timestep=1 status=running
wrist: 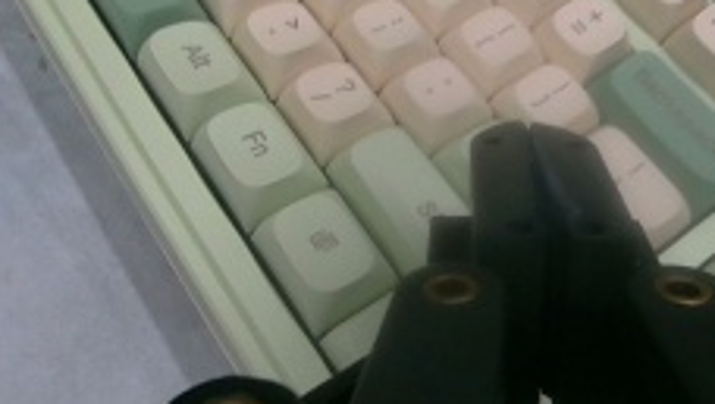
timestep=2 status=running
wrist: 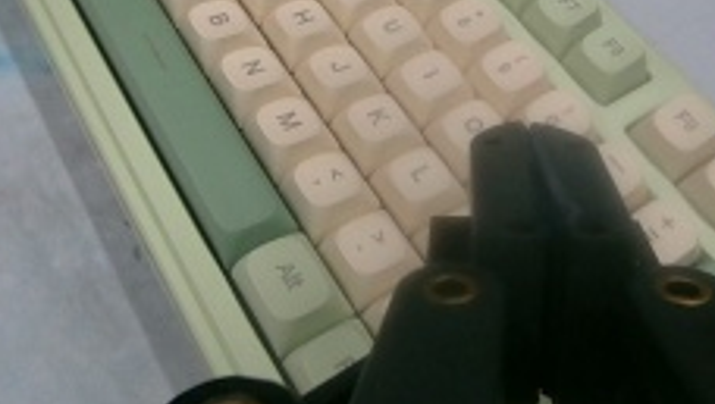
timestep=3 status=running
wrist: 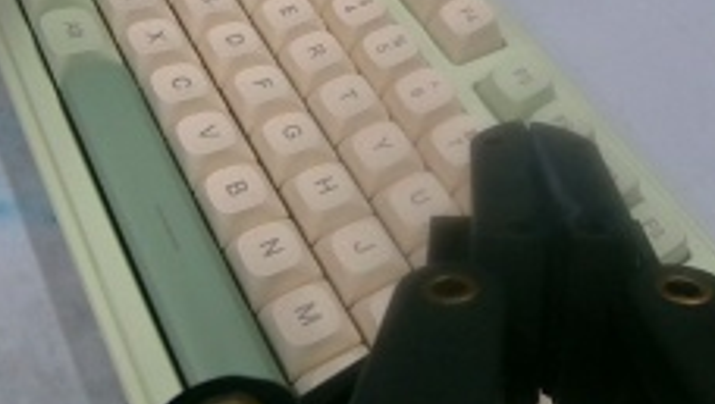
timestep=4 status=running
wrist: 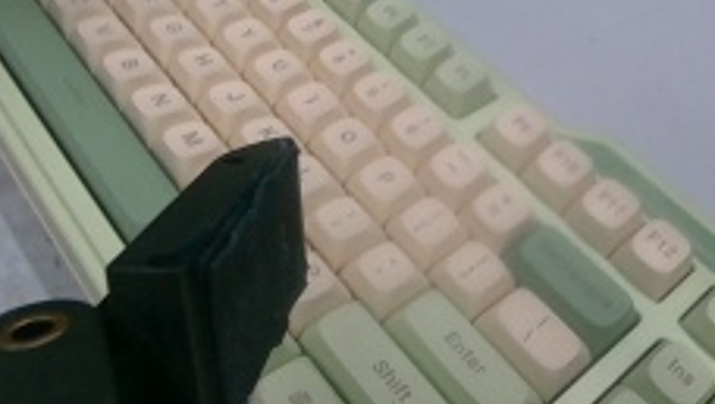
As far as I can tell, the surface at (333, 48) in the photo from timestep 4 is 9.0 inches from the camera.
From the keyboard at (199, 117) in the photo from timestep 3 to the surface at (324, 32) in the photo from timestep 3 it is 1.8 inches.
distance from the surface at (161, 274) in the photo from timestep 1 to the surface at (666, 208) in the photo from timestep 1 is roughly 4.0 inches
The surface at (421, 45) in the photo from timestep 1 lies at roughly 5.6 inches from the camera.
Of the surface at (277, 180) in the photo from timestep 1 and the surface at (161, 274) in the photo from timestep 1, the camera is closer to the surface at (277, 180) in the photo from timestep 1.
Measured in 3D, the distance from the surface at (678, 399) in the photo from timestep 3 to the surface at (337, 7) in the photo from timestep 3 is 6.7 inches.
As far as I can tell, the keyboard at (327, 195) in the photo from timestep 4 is 7.7 inches from the camera.
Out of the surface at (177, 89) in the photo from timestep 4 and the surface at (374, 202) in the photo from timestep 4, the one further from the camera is the surface at (177, 89) in the photo from timestep 4.
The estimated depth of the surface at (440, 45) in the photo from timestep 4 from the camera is 9.0 inches.
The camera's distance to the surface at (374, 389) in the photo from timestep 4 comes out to 6.3 inches.
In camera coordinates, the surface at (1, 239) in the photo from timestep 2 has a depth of 7.2 inches.
